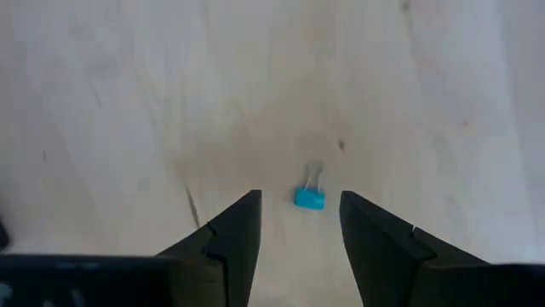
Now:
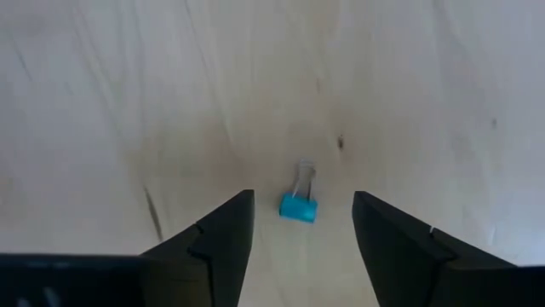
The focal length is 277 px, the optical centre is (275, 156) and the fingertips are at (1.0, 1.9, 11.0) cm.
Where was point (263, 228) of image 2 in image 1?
[280, 216]
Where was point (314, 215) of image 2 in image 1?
[322, 204]
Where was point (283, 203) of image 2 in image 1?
[297, 195]
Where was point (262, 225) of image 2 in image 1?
[279, 214]
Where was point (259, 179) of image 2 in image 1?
[275, 176]
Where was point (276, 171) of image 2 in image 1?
[289, 170]
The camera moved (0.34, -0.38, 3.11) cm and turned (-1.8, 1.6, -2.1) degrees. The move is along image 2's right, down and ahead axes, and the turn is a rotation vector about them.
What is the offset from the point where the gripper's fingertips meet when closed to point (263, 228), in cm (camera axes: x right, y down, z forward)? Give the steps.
In image 1: (280, 216)
Lens distortion: small
Corrected for the turn = (280, 216) rotated by (1.8, -1.6, 2.1) degrees = (270, 207)
Disparity in y = 207 - 228 = -21 px
Pixels from centre = 207 - 156 = 51 px
Depth = (focal length × move down - pixels from centre × move ahead) / disparity = (277 × (-0.38) - 51 × 3.11) / (-21) = (-105.26 - 158.61) / (-21) = -263.87 / (-21) = 12.6 cm
Right of the camera = (x - centre x) × depth / focal length = (263 - 275) × 12.6 / 277 = -0.5 cm
Down from the camera = (y - centre y) × depth / focal length = (228 - 156) × 12.6 / 277 = 3.3 cm
Offset = (right, down, depth) - fingertips = (-0.5, 3.3, 12.6) - (1.0, 1.9, 11.0) = (-1.5, 1.4, 1.6) cm
Between the fingers? no
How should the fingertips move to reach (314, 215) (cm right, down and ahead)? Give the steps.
In image 1: (322, 204)
Lens distortion: small
Corrected for the turn = (322, 204) rotated by (1.8, -1.6, 2.1) degrees = (312, 196)
Disparity in y = 196 - 215 = -19 px
Pixels from centre = 196 - 156 = 40 px
Depth = (focal length × move down - pixels from centre × move ahead) / disparity = (277 × (-0.38) - 40 × 3.11) / (-19) = (-105.26 - 124.4) / (-19) = -229.66 / (-19) = 12.1 cm
Right of the camera = (x - centre x) × depth / focal length = (314 - 275) × 12.1 / 277 = 1.7 cm
Down from the camera = (y - centre y) × depth / focal length = (215 - 156) × 12.1 / 277 = 2.6 cm
Offset = (right, down, depth) - fingertips = (1.7, 2.6, 12.1) - (1.0, 1.9, 11.0) = (0.7, 0.7, 1.1) cm
Between the fingers? maybe
